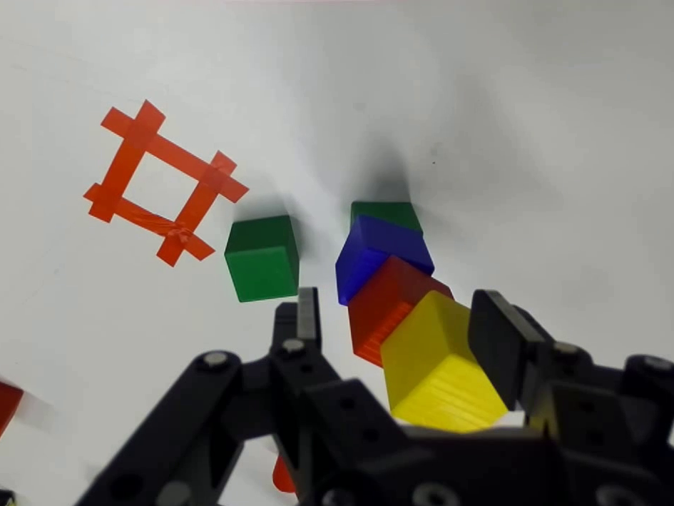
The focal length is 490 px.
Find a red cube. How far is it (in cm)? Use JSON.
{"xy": [399, 284], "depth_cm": 28.3}
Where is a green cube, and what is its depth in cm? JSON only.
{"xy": [259, 254], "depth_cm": 37.0}
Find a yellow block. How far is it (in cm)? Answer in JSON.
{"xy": [443, 397], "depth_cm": 23.3}
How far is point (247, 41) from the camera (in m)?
0.335
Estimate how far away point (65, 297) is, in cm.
46.0
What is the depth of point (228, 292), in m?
0.455
